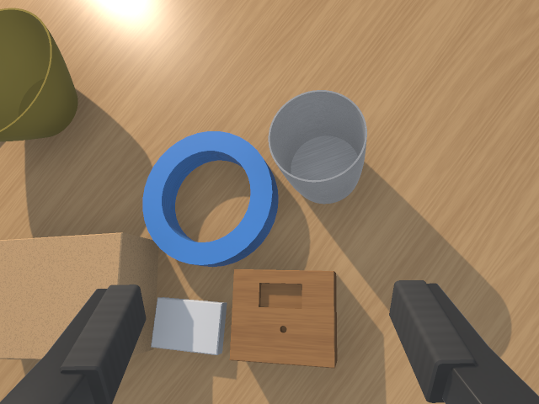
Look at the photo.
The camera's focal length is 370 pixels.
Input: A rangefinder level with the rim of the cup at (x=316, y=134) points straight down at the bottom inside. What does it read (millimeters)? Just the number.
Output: 66
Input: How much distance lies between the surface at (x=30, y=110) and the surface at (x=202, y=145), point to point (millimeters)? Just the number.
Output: 142
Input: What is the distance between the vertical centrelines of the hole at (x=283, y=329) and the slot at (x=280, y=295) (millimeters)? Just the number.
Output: 23
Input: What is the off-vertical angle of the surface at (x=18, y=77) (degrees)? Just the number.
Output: 27
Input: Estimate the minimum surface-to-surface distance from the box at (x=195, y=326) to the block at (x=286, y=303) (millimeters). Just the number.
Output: 14
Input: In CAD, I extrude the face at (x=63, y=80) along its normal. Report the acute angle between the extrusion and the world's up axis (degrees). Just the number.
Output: 66
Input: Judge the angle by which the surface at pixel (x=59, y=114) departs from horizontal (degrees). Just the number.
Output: 64
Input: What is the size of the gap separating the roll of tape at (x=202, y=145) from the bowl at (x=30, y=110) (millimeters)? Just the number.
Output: 105
